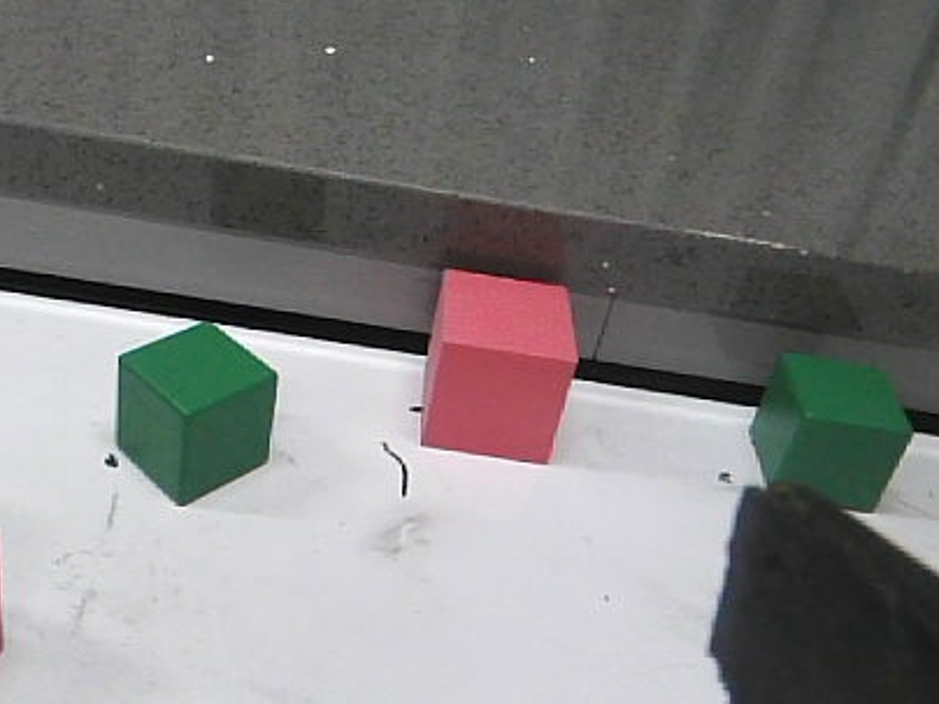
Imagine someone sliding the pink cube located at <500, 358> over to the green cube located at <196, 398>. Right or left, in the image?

left

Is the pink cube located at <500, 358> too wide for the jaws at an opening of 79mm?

no

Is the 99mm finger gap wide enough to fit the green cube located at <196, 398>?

yes

